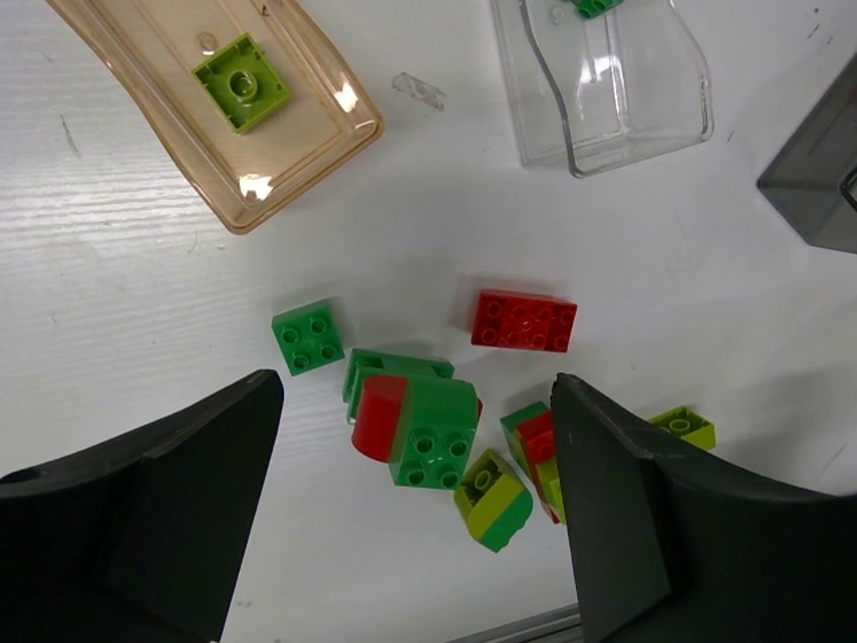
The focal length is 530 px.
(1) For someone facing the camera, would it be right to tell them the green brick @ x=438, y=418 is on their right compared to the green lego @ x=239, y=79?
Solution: no
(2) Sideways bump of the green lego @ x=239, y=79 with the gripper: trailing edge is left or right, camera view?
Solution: right
